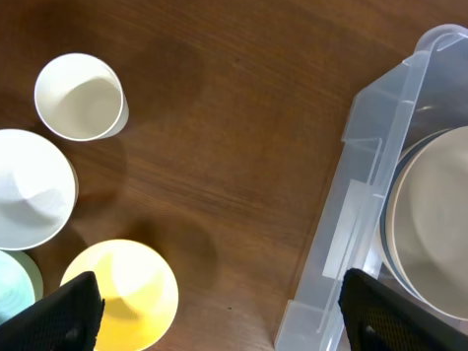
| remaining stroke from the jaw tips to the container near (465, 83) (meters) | 0.253 |
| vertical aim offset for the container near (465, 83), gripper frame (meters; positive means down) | -0.015 |
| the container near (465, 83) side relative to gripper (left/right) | right |
